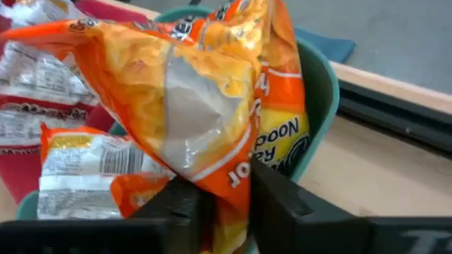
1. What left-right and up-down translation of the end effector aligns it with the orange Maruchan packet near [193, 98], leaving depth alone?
left: 1.4 cm, up: 3.7 cm
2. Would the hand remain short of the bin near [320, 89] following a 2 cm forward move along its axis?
yes
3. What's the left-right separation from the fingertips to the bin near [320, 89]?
right: 5.1 cm
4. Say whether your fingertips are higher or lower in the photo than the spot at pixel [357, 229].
higher
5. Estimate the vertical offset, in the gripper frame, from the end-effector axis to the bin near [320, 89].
up: 2.8 cm
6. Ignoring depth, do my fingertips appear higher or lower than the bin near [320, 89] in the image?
lower
